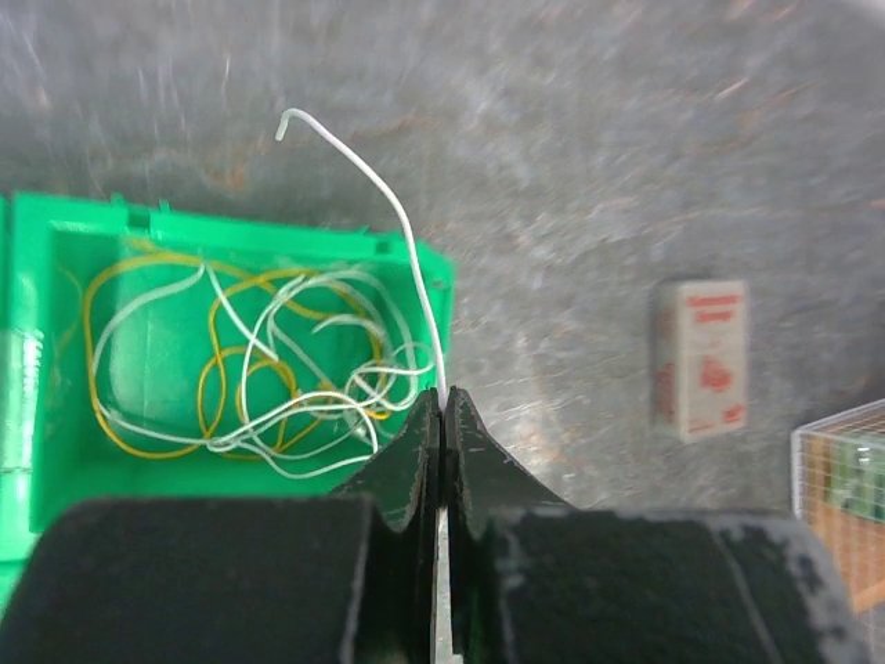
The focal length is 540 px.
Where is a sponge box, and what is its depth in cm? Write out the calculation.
Location: (699, 314)
Edge pixels: (701, 281), (701, 437)
Span in pixels = 437 - 281 = 156 px
Actual span ~ 11.0 cm
Depth = focal length * actual span / span in pixels = 540 * 11.0 / 156 = 38.1 cm
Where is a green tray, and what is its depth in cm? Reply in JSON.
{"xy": [60, 462], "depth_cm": 20.2}
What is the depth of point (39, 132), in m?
0.234
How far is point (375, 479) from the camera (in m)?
0.087
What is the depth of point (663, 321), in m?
0.384
